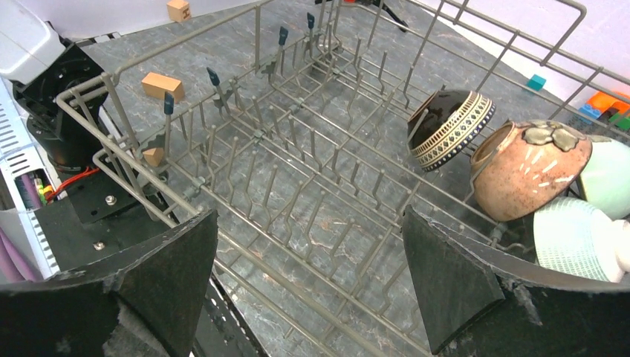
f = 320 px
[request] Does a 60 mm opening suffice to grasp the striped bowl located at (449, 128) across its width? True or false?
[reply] false
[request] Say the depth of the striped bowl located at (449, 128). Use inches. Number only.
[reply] 13.8
